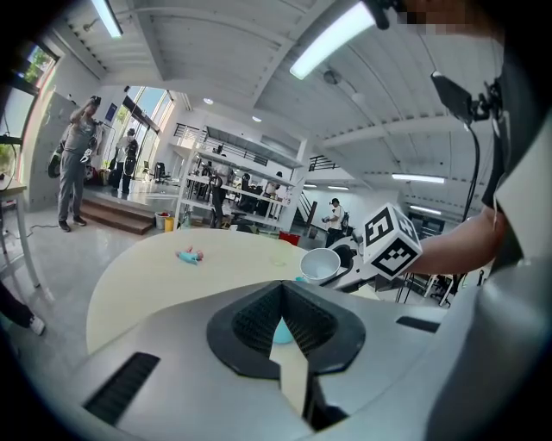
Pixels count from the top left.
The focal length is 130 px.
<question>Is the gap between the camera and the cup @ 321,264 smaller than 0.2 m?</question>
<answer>No</answer>
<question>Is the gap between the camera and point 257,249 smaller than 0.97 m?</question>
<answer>Yes</answer>
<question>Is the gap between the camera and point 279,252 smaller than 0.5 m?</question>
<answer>No</answer>
